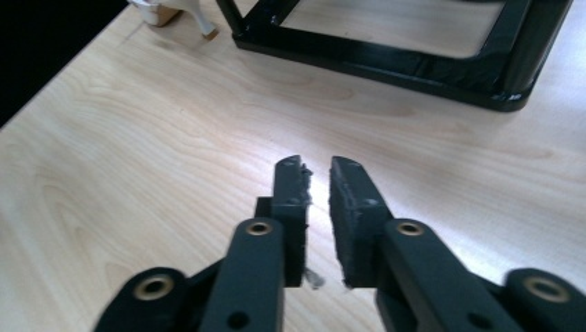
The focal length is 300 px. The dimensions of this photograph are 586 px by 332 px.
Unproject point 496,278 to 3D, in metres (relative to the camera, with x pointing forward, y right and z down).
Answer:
(0.157, 0.108, 0.059)

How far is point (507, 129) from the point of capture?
0.191m

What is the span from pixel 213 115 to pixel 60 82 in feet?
0.956

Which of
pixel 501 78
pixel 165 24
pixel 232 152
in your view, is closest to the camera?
pixel 501 78

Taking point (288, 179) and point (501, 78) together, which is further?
point (501, 78)

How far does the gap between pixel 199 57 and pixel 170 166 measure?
0.140 metres

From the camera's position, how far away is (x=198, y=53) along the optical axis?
13.50 inches

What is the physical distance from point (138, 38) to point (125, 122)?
15.2cm

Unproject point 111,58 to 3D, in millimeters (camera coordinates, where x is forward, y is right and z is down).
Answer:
(403, -245, -144)

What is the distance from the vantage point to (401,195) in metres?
0.193

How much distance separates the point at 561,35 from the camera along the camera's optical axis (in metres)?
0.210

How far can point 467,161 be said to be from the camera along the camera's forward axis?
0.190 metres

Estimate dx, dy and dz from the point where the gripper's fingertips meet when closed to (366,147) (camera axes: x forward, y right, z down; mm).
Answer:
(105, 45, -20)

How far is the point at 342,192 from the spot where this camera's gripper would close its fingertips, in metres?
0.026

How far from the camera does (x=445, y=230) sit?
176 millimetres

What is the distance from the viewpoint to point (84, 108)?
36.5 centimetres

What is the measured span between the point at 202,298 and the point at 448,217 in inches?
6.33

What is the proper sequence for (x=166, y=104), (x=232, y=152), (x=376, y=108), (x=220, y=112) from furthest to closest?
(x=166, y=104) > (x=220, y=112) > (x=232, y=152) > (x=376, y=108)

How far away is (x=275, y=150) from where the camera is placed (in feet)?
0.796

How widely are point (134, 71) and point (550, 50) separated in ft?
1.341

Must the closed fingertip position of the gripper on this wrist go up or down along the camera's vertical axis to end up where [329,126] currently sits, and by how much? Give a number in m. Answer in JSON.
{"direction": "up", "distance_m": 0.037}

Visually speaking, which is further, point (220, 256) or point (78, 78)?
point (78, 78)

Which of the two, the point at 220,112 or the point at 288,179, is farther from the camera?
the point at 220,112

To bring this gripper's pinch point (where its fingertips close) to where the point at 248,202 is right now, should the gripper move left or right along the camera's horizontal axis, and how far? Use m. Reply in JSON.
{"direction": "left", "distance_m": 0.042}

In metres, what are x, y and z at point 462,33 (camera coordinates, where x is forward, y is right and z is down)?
(0.238, 0.136, -0.105)

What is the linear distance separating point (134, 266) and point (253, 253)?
0.214 meters

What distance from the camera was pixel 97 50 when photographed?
42.7 centimetres
